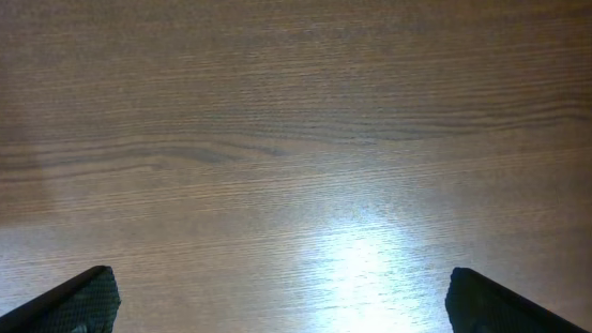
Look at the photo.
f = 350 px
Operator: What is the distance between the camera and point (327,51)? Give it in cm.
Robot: 26.6 centimeters.
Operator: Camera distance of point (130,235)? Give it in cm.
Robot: 28.3 centimeters.
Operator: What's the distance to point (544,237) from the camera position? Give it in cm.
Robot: 34.5 centimeters.
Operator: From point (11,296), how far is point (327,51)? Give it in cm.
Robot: 33.1 centimeters.
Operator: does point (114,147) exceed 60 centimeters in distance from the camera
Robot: No.
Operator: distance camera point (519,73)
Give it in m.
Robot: 0.295 meters.
